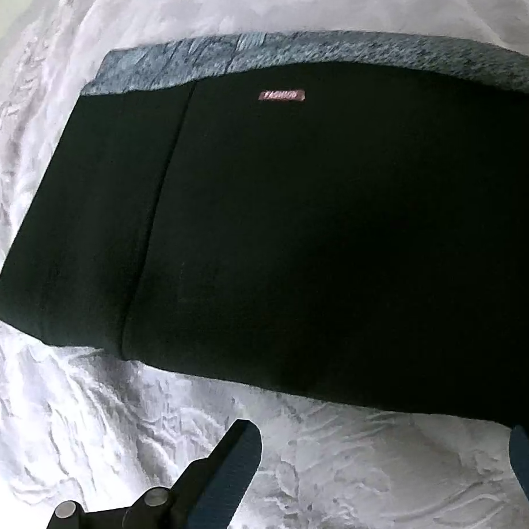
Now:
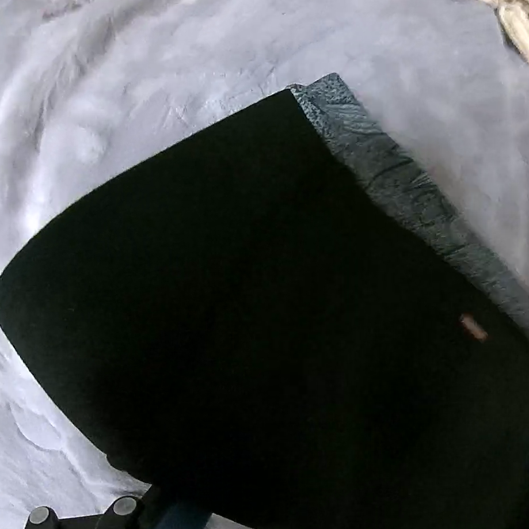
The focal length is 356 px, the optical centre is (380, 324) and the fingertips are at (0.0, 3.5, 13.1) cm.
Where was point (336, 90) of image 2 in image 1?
[111, 59]
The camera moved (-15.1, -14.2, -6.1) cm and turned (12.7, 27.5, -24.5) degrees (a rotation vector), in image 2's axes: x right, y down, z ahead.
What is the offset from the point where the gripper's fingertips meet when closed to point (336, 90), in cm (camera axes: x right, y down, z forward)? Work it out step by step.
Match in image 1: (111, 59)
Lens distortion: too large to triangulate
Estimated depth: about 19.3 cm
Right of the camera: about -2.9 cm
Down from the camera: about -15.2 cm
Offset = (right, down, depth) - fingertips = (-2.9, -15.2, 19.3) - (0.0, 3.5, 13.1) = (-2.9, -18.7, 6.2) cm
Between the fingers? no
